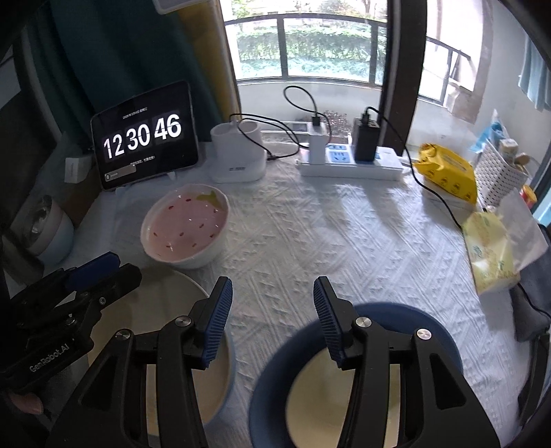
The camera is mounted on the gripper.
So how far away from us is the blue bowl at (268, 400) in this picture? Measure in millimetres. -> 107
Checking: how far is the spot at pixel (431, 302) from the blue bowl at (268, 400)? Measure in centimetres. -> 21.9
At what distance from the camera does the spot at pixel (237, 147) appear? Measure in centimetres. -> 34.3
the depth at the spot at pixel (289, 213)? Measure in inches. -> 11.9
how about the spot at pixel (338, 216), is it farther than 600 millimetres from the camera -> Nope
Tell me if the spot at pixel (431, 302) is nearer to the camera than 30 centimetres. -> Yep
